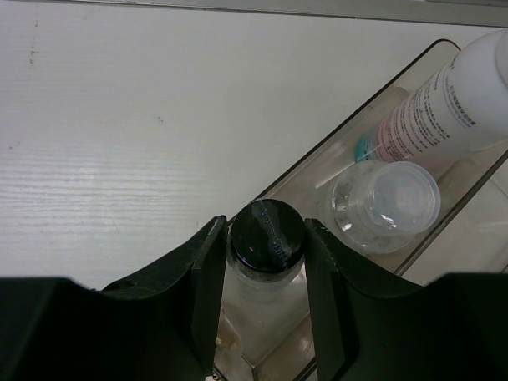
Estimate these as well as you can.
Horizontally in the photo, is the path from the small jar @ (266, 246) to the white bottle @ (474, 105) to the right or to the left?

right

In this photo, which way must the small jar travel vertically to reach the white bottle: up or down?

up

